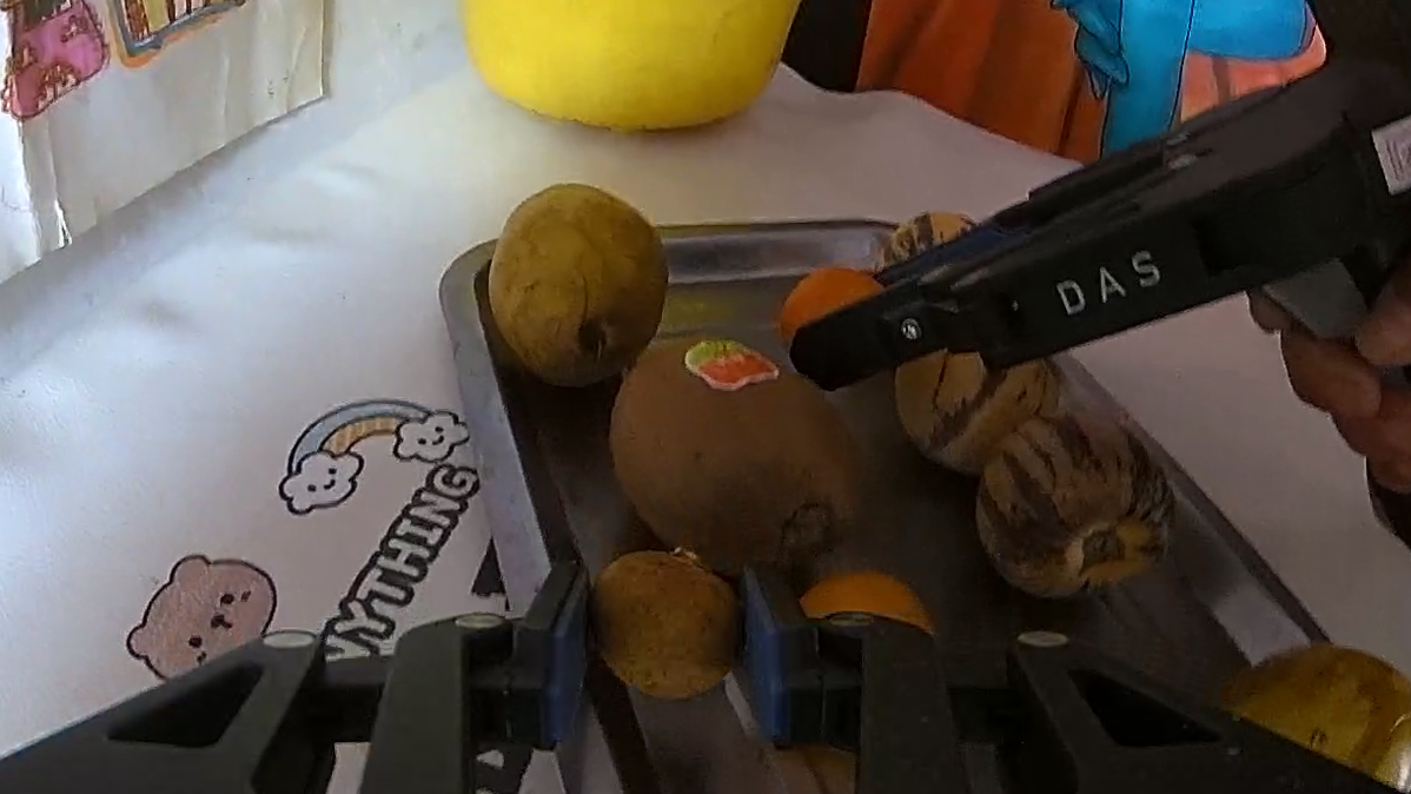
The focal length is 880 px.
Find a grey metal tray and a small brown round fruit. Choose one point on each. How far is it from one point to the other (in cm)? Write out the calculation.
Grey metal tray: at (1209, 611), depth ≈ 20.8 cm
Small brown round fruit: at (666, 622), depth ≈ 14.0 cm
Difference in the image plane ≈ 15.9 cm
Depth difference = 20.8 - 14.0 = 6.8 cm
Straight-line distance = √(difference in the image plane² + depth difference²) = √(15.9² + 6.8²) = 17.3 cm
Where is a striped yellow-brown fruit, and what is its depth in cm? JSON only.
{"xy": [1071, 494], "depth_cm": 18.7}
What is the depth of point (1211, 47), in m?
0.64
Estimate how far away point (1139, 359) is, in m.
0.31
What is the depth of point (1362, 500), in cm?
25.1
